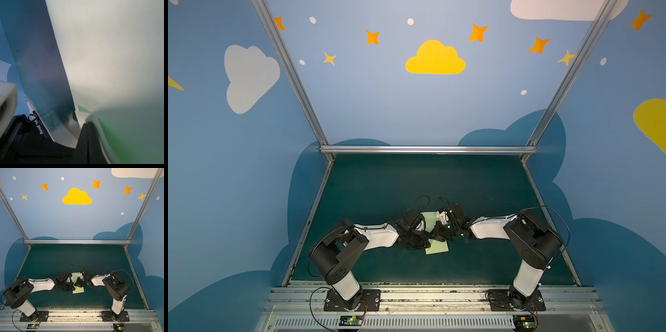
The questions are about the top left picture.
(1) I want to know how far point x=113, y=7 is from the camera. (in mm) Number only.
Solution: 39
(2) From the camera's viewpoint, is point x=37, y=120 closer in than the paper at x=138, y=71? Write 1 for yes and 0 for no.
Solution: 0
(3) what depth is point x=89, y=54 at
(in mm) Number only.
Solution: 60
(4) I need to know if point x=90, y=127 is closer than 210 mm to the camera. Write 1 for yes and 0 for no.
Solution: 1
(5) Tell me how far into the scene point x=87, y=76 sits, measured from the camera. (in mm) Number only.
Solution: 75
